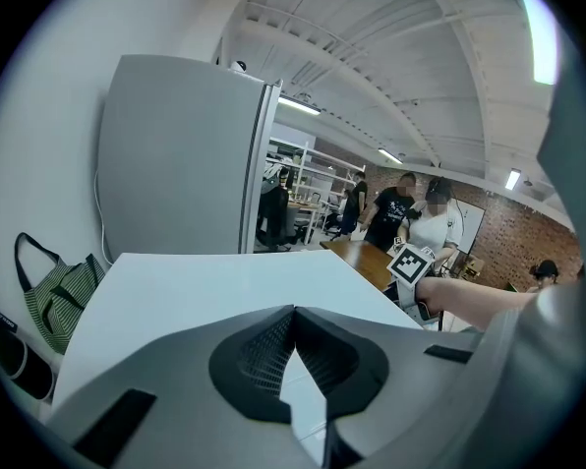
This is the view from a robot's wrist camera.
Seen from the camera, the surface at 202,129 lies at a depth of 35.0 centimeters.
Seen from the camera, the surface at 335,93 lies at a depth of 171.5 centimeters.
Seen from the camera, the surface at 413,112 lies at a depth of 148.1 centimeters.
